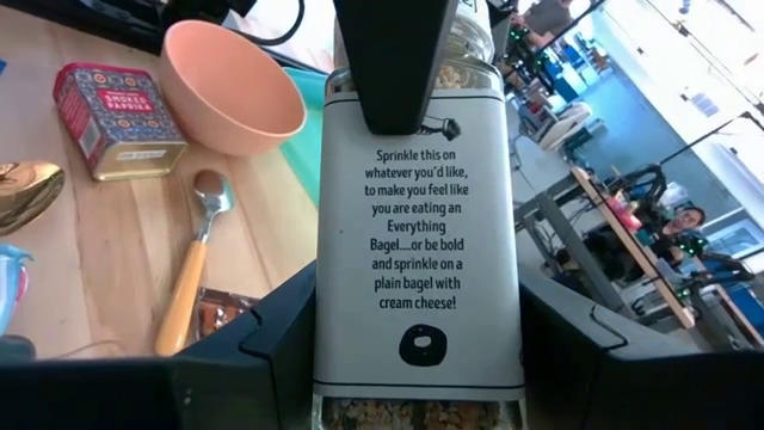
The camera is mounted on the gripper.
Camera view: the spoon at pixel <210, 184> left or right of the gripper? left
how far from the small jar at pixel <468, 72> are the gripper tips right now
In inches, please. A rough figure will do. 2
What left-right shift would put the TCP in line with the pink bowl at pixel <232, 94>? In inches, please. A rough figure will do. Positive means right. -7
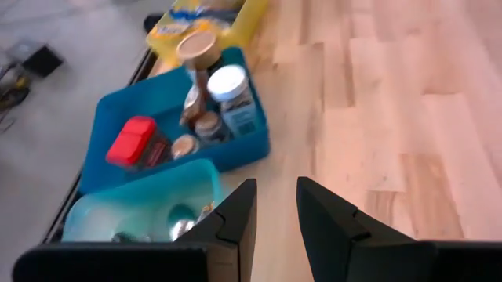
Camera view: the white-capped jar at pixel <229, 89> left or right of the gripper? left
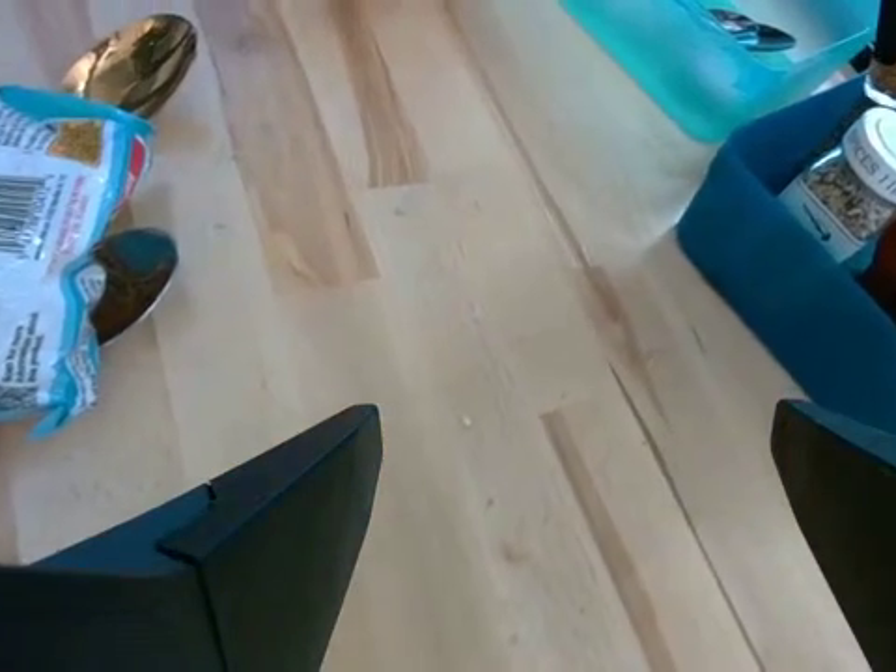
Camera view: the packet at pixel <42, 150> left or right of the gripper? left
